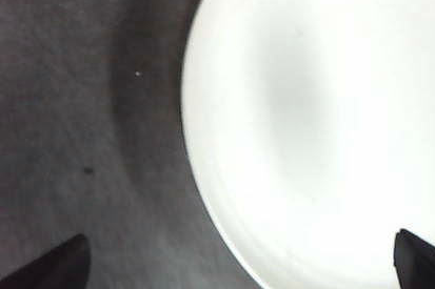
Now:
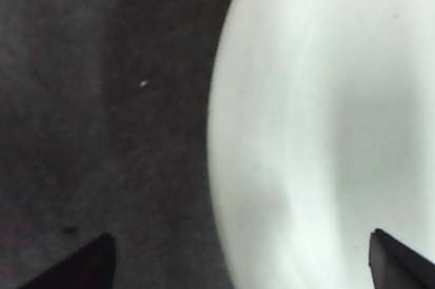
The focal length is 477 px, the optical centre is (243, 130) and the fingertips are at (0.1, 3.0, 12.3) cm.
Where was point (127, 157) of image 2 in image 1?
[127, 120]
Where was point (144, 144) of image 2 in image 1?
[138, 113]
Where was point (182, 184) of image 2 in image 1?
[164, 139]
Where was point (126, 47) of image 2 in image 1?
[126, 50]
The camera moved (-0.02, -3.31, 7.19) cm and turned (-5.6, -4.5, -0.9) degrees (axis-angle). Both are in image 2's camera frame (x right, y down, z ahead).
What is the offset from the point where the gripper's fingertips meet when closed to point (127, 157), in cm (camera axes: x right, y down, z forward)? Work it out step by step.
Same point in image 1: (127, 120)
Lens distortion: small
Corrected for the turn = (127, 120) rotated by (5.6, 4.5, 0.9) degrees = (166, 72)
Disparity in y = 72 − 157 = -85 px
Pixels from centre = 72 − 130 = -58 px
Depth = (focal length × move down − pixels from centre × move ahead) / disparity = (477 × (-3.31) − (-58) × 7.19) / (-85) = (-1578.87 − (-417.02)) / (-85) = -1161.85 / (-85) = 13.7 cm
Right of the camera = (x − centre x) × depth / focal length = (127 − 243) × 13.7 / 477 = -3.3 cm
Down from the camera = (y − centre y) × depth / focal length = (157 − 130) × 13.7 / 477 = 0.8 cm
From the fingertips = (right, down, depth) − fingertips = (-3.3, 0.8, 13.7) − (0.1, 3.0, 12.3) = (-3.4, -2.2, 1.4) cm
Is that point where the fingertips would close? no
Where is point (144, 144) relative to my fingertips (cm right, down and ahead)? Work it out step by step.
Same point in image 1: (138, 113)
Lens distortion: small
Corrected for the turn = (138, 113) rotated by (5.6, 4.5, 0.9) degrees = (177, 65)
Disparity in y = 65 − 144 = -79 px
Pixels from centre = 65 − 130 = -65 px
Depth = (focal length × move down − pixels from centre × move ahead) / disparity = (477 × (-3.31) − (-65) × 7.19) / (-79) = (-1578.87 − (-467.35)) / (-79) = -1111.52 / (-79) = 14.1 cm
Right of the camera = (x − centre x) × depth / focal length = (144 − 243) × 14.1 / 477 = -2.9 cm
Down from the camera = (y − centre y) × depth / focal length = (144 − 130) × 14.1 / 477 = 0.4 cm
From the fingertips = (right, down, depth) − fingertips = (-2.9, 0.4, 14.1) − (0.1, 3.0, 12.3) = (-3.0, -2.6, 1.8) cm
Is that point where the fingertips would close? no
